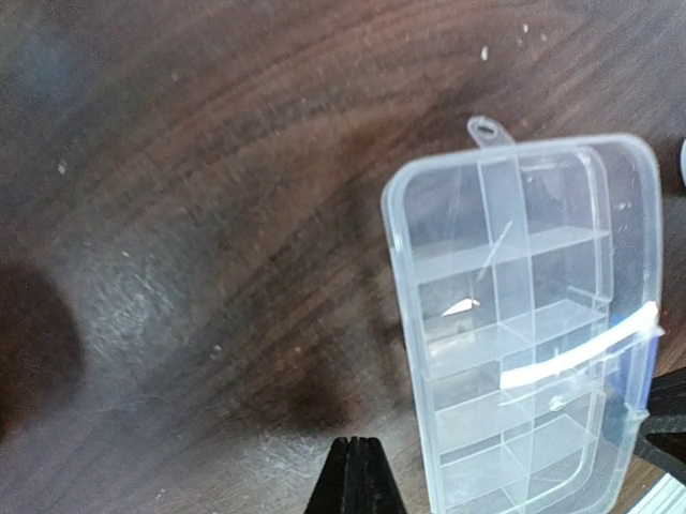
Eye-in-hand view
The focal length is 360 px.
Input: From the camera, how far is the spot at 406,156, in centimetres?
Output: About 9.4 centimetres.
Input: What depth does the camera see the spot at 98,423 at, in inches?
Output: About 3.6 inches.
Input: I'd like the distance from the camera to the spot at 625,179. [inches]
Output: About 4.1 inches.
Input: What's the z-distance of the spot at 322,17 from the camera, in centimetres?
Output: About 8.4 centimetres.
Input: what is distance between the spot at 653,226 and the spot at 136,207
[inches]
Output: About 7.2 inches.
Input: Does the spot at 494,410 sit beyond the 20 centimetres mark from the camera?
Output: No.
